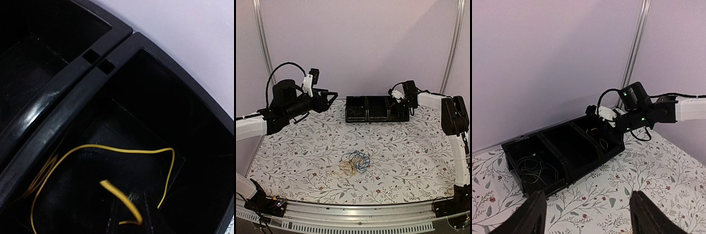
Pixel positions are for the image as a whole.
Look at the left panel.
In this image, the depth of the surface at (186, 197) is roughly 11.2 centimetres.
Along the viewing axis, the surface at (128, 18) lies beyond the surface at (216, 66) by 2.9 centimetres.
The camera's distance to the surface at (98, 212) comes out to 12.4 centimetres.
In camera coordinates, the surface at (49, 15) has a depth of 10.5 centimetres.
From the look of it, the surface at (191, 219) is 9.0 centimetres from the camera.
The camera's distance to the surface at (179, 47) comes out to 18.8 centimetres.
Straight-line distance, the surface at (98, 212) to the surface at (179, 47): 20.5 centimetres.
